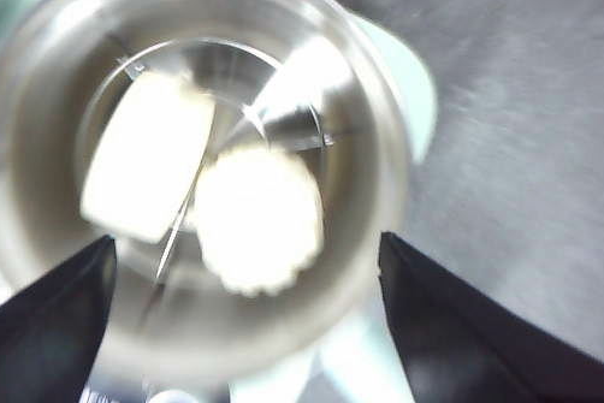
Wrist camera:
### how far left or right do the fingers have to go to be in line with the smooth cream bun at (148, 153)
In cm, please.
Left: 3.7 centimetres

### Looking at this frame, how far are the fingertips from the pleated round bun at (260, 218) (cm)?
8.1 centimetres

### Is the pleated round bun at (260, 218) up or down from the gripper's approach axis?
Down

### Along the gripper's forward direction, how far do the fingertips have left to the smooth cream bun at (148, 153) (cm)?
7.7 centimetres

